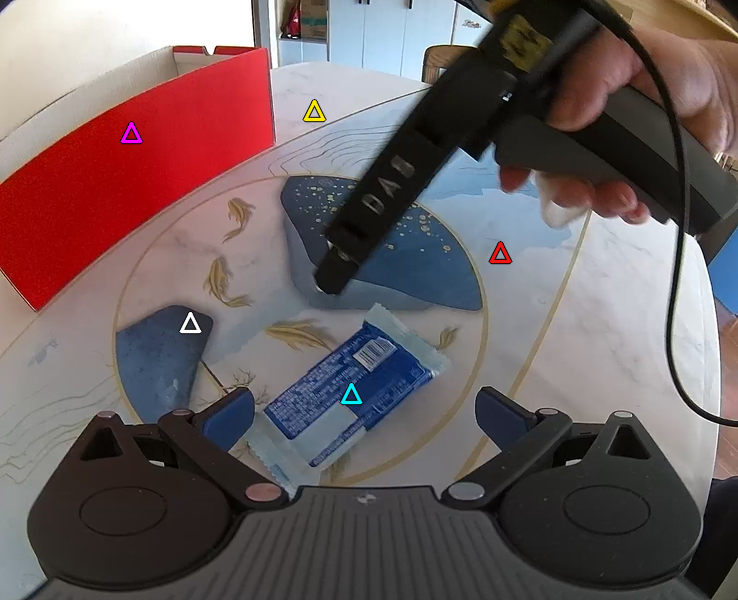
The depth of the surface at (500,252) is 22.6 centimetres.
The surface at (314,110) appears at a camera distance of 37.7 centimetres.
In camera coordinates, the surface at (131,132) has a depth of 16.5 centimetres.
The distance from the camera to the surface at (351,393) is 14.9 centimetres.
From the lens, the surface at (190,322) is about 18.0 centimetres away.
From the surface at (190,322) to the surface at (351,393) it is 10.6 centimetres.
